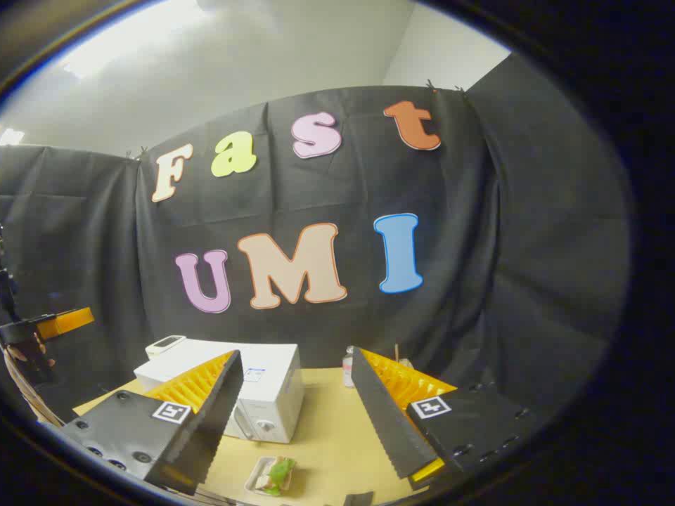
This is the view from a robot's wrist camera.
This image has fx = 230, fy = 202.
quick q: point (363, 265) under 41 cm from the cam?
no
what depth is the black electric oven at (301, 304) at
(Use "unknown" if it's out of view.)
unknown
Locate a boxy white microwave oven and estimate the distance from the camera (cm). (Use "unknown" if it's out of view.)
(266, 393), 36.1 cm
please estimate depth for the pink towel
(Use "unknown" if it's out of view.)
unknown
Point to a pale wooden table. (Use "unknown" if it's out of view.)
(330, 422)
